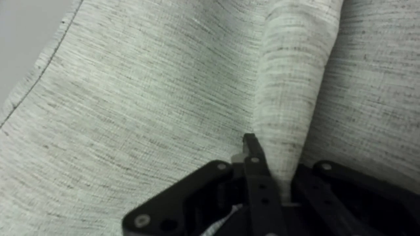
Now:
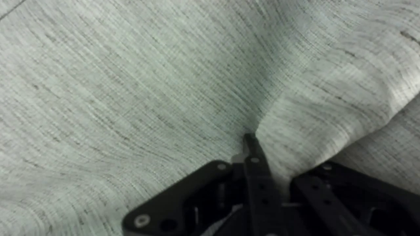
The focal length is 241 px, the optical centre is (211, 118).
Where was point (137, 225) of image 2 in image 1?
on the gripper
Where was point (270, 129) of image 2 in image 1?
moved
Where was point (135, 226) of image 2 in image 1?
on the gripper
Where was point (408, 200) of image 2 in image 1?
on the gripper
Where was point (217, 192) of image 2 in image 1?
on the gripper
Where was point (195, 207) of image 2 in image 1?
on the gripper
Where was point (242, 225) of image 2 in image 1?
on the gripper
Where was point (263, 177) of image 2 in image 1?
on the gripper
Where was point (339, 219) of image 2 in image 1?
on the gripper
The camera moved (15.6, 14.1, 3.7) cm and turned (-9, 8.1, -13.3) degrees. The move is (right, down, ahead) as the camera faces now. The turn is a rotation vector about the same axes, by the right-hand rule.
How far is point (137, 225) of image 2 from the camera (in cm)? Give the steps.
In image 1: it moves with the camera, so can't triangulate
Depth by eye ≈ 8.4 cm
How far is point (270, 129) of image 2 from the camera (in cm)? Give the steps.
In image 1: it moved, so can't triangulate
Depth by eye ≈ 13.6 cm
